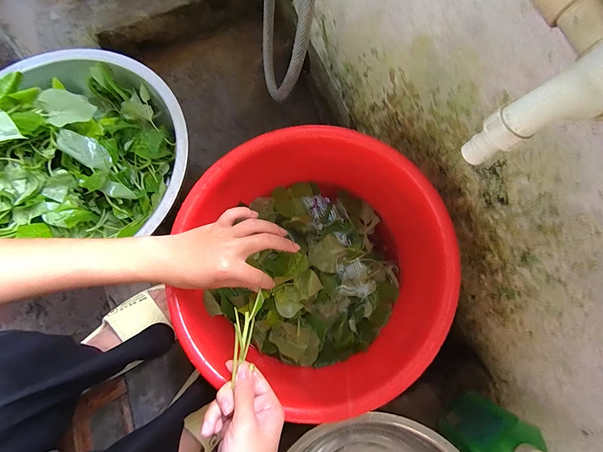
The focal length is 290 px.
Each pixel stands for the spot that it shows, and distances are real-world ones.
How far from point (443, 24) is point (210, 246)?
0.351 meters

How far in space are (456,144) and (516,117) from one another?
9.98 inches

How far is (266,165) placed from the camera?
1.392 ft

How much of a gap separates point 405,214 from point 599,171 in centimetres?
21.5

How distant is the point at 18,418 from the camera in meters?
0.195

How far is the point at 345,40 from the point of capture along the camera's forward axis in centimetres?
54.8

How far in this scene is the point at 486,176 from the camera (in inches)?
13.68

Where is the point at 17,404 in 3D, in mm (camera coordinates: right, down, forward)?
(-190, 120, 193)

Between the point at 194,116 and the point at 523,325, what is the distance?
823mm

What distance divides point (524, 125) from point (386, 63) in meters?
0.374

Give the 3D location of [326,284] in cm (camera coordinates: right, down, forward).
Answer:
(4.1, 9.5, 47.0)

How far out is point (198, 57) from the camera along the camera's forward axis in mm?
809

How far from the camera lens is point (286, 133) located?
0.388 metres

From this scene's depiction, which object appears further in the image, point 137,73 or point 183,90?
point 183,90

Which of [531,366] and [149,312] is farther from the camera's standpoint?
[149,312]

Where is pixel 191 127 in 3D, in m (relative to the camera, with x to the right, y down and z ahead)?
(-0.296, -0.264, 0.775)

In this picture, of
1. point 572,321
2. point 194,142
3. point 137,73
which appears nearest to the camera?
point 572,321

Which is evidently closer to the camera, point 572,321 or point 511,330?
point 572,321

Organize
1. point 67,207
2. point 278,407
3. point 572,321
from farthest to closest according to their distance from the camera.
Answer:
point 67,207 > point 572,321 > point 278,407

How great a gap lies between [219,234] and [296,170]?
0.209 m

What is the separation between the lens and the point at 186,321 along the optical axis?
13.40 inches

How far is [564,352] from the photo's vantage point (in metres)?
0.336

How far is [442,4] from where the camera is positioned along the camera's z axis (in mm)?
313
